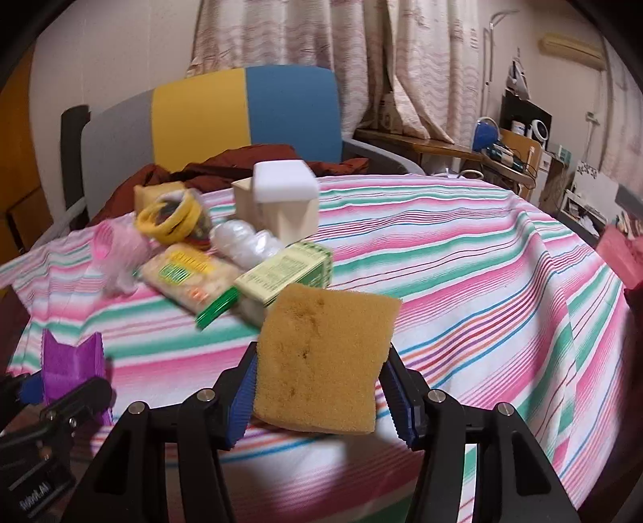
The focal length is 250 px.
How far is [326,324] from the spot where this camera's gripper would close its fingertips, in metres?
0.03

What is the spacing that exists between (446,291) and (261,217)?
186mm

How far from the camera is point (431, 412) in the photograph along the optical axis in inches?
2.61

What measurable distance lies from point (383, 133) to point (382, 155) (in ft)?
1.51

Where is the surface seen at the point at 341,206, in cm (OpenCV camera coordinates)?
(2.9, -10.0, 32.0)

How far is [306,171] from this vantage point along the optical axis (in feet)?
0.75

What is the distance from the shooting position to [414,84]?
2.854ft

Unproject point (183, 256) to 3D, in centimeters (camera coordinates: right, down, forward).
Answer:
(-11.7, -2.2, 18.9)

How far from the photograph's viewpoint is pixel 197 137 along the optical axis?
709mm

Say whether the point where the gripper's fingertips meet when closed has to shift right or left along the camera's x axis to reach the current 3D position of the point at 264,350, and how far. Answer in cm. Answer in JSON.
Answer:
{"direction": "left", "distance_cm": 2.5}

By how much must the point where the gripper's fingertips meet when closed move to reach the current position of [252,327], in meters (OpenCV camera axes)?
(-0.046, -0.006, 0.031)

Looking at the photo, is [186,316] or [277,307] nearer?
[277,307]

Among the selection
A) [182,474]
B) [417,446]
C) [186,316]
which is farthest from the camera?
[186,316]

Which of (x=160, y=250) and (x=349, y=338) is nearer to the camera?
(x=349, y=338)

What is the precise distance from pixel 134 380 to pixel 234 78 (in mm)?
1014

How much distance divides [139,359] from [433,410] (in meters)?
0.17

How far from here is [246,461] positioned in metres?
0.09

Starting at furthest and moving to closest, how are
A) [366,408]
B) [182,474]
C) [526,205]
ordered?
[526,205]
[366,408]
[182,474]

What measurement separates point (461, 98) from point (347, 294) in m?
1.67

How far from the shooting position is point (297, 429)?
0.09 m

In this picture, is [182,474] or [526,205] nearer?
[182,474]

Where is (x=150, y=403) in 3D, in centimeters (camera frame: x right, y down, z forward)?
(-9.9, 7.1, 10.7)

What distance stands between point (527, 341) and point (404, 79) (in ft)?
4.20

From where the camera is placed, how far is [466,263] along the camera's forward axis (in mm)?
226

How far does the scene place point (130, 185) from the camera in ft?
1.41

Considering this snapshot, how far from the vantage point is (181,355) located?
0.14m

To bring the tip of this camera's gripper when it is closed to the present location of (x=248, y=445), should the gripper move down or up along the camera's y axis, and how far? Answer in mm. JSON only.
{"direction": "down", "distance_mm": 43}
